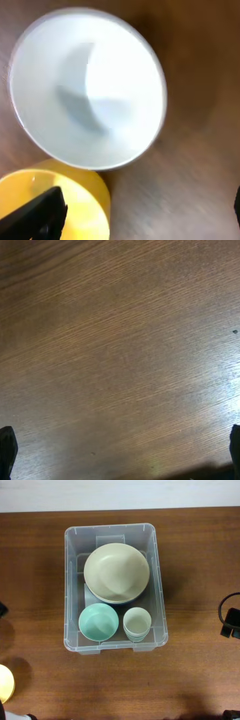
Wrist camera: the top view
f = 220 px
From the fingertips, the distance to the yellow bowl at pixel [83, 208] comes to 18.3 cm.
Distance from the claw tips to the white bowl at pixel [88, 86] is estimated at 14.0 cm.
